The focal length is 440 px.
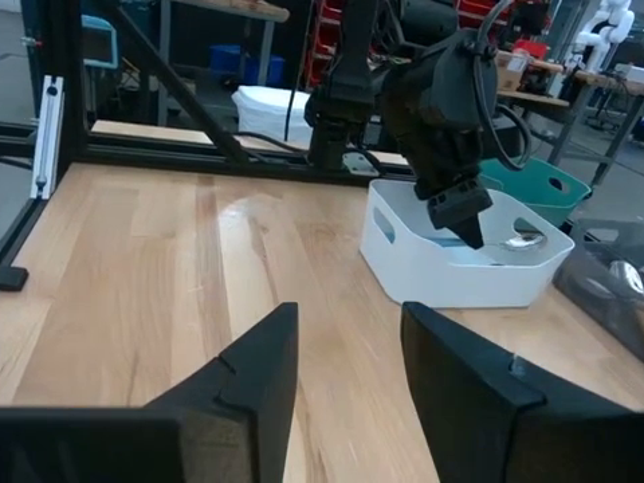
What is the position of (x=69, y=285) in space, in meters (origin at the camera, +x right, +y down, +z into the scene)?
(-0.214, 0.037, 0.356)

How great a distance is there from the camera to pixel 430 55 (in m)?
0.373

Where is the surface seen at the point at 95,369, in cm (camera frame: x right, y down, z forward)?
(-15.6, 8.8, 29.1)

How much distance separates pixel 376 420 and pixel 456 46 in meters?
0.301

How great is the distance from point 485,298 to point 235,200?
320 mm

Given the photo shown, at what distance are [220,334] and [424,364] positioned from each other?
11.07 inches

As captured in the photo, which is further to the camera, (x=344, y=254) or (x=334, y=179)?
(x=334, y=179)

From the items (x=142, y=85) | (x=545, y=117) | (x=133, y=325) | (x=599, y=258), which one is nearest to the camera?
(x=133, y=325)

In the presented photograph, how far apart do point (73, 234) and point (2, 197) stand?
195.7cm

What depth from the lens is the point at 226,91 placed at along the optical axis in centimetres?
317.8

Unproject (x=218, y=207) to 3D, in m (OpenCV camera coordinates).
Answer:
(-0.129, -0.042, 0.530)

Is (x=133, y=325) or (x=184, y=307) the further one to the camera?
(x=184, y=307)

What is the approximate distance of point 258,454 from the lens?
0.200ft

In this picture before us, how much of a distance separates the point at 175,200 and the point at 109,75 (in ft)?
7.922

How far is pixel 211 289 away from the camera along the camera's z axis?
0.393 meters

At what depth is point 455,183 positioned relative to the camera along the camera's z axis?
0.421 m

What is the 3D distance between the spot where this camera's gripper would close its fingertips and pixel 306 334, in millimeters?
266

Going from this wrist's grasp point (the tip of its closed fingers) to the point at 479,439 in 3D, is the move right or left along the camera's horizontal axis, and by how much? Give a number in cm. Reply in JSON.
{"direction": "right", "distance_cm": 1.8}

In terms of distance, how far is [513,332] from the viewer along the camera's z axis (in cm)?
43.9

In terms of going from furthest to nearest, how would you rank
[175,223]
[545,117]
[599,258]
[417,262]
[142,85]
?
[545,117] → [142,85] → [599,258] → [175,223] → [417,262]

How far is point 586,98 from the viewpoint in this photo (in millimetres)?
3242

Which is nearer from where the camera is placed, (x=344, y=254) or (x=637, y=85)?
(x=344, y=254)

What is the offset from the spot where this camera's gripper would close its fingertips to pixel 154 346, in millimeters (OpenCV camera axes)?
(-133, 60, 210)

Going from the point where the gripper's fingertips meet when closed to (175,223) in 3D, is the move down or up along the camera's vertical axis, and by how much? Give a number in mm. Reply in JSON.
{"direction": "up", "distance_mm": 39}

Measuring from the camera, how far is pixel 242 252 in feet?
1.498

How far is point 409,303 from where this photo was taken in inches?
4.16

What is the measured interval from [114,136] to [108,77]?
2234 mm
